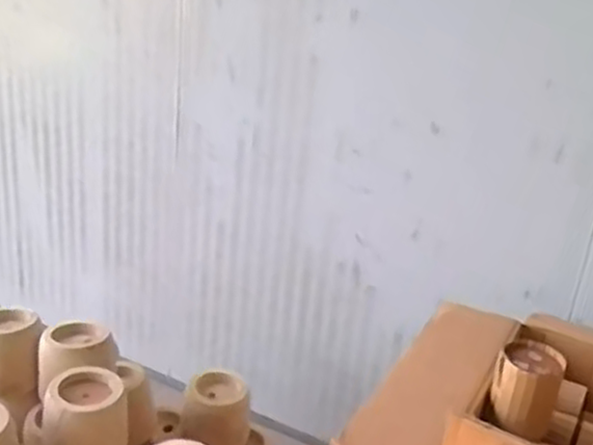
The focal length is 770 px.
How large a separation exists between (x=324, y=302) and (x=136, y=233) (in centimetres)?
53.8

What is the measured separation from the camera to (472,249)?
1.567 m

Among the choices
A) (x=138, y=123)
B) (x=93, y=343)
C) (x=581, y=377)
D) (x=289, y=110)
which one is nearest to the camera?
(x=581, y=377)

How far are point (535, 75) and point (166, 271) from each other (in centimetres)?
102.8

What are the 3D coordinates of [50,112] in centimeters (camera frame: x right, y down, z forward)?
(-65.3, -29.1, 204.8)

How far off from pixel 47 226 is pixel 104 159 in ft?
1.001

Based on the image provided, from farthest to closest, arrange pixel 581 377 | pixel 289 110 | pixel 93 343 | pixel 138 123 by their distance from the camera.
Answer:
pixel 138 123
pixel 289 110
pixel 93 343
pixel 581 377

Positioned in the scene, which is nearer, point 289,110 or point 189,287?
point 289,110

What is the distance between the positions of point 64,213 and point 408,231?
3.219ft

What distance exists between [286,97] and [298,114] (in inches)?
1.92

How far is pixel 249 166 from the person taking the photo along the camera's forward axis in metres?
1.746

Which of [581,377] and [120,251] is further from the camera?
[120,251]

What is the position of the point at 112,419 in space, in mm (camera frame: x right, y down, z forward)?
(-296, 317, 1246)

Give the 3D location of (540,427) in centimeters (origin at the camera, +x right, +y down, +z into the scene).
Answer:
(32.6, 27.4, 103.6)

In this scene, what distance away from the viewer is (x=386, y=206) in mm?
1632

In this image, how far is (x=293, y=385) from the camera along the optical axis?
1893mm

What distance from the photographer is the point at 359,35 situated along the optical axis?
152.0 cm

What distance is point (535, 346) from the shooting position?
3.450 feet

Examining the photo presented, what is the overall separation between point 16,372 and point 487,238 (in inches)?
36.59

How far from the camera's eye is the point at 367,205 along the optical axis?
164.4 cm

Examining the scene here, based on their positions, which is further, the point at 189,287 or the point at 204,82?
the point at 189,287

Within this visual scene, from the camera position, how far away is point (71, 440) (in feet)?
4.005

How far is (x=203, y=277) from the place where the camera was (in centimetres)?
192.2
